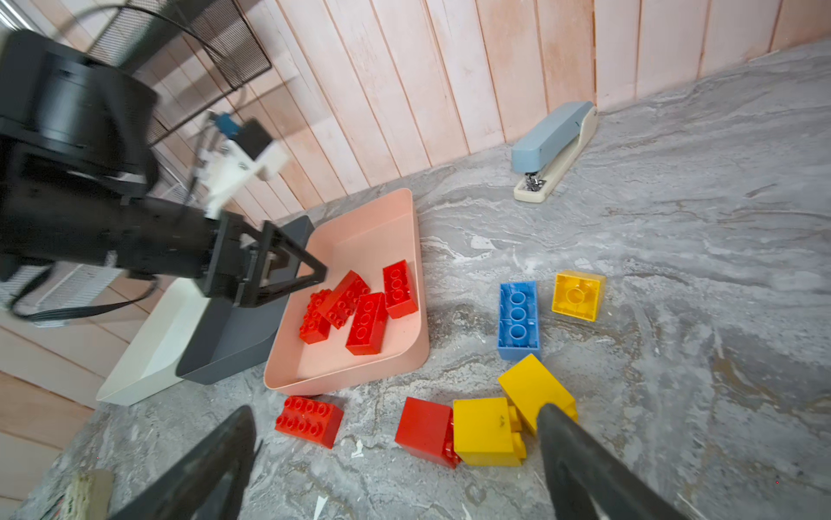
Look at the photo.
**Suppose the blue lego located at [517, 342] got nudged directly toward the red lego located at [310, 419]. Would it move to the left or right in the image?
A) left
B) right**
A)

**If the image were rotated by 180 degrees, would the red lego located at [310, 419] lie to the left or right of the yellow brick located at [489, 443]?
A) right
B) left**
A)

